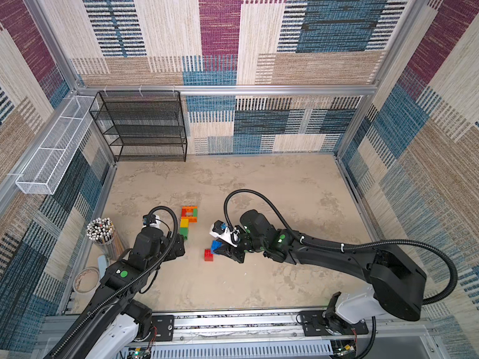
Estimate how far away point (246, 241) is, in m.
0.70
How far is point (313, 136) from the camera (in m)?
1.20
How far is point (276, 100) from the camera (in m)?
1.04
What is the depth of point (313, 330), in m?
0.74
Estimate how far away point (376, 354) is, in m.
0.71
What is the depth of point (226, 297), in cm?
81.0
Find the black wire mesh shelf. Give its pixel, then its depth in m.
(137, 125), 1.120 m
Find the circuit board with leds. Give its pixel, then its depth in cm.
(342, 348), 72.3 cm
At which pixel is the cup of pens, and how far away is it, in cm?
(102, 231), 76.7 cm
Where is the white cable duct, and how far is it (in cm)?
(324, 350), 71.2 cm
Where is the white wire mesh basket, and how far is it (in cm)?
(43, 174), 71.6 cm
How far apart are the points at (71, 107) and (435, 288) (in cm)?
137.5
